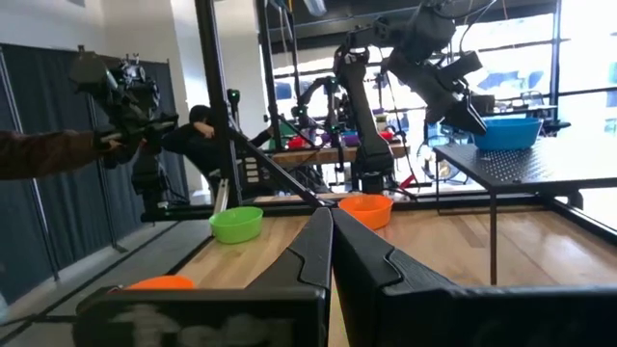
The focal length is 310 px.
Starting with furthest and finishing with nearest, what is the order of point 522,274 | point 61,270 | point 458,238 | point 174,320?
1. point 61,270
2. point 458,238
3. point 522,274
4. point 174,320

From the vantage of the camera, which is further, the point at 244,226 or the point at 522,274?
the point at 244,226

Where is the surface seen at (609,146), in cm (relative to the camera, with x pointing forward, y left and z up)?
(48.4, -47.2, 3.9)

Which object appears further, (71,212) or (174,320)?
(71,212)

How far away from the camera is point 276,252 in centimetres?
60.5

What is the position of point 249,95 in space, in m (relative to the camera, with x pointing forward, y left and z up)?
(3.707, 0.686, 0.890)

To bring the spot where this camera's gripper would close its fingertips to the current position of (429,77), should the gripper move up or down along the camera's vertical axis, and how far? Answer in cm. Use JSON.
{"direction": "up", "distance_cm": 17.6}

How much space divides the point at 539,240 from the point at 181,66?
351.8 cm

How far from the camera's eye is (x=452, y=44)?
19.04 inches

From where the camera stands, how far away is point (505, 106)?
12.367 feet

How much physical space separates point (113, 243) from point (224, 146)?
2.59 m

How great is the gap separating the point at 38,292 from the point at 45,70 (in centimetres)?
159.3

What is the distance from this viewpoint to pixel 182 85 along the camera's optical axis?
3.37 metres

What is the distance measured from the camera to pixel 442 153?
23.74 inches

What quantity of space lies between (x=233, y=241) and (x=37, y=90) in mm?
2484

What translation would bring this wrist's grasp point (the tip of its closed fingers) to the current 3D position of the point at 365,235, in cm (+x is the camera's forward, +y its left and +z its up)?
(-2.6, -0.5, 0.1)

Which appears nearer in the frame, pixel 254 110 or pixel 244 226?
pixel 244 226

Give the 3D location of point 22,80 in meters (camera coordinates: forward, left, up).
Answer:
(2.144, 1.968, 0.626)

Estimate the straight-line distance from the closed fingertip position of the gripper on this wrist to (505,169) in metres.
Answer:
0.42

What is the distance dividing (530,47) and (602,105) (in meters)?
1.01

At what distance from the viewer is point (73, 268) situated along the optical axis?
7.907 ft

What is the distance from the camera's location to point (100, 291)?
1.373 feet

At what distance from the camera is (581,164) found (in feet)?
1.35

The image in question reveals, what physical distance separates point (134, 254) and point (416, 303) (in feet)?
10.29

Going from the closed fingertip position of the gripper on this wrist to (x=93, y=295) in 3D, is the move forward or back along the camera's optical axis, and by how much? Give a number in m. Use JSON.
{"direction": "forward", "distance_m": 0.302}

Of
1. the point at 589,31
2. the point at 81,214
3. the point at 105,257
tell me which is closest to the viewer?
the point at 81,214

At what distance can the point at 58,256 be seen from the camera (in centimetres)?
230.9
